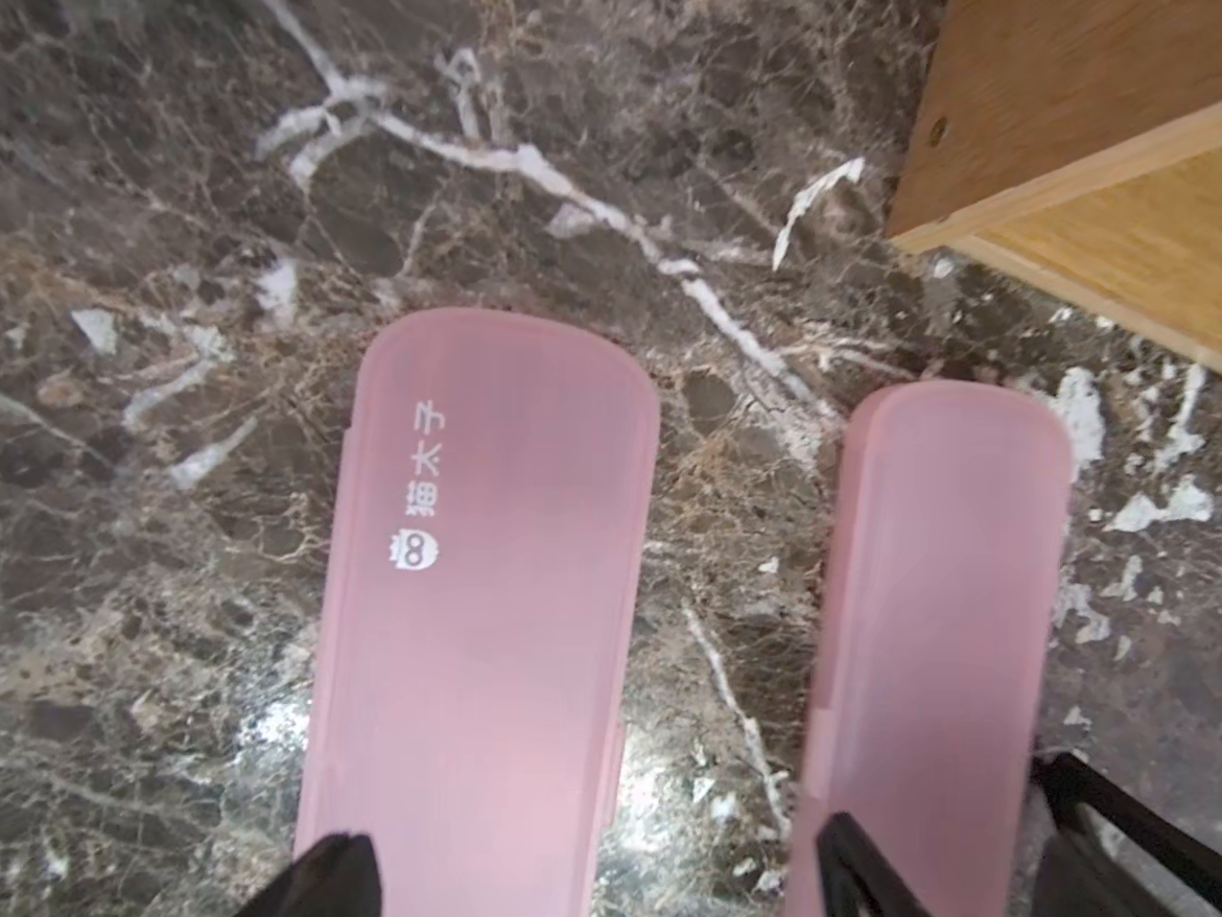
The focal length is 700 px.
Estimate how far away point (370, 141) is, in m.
0.178
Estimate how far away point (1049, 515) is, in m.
0.232
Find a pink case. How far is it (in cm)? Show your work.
Pixel: (478, 602)
Edges: (315, 695), (618, 732)
Span in pixels = sqrt((618 - 315)**2 + (732 - 695)**2) = 305 px
Actual span ~ 7.5 cm
Distance from the camera = focal length * actual span / span in pixels = 700 * 7.5 / 305 = 17.2 cm
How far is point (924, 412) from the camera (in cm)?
21.2
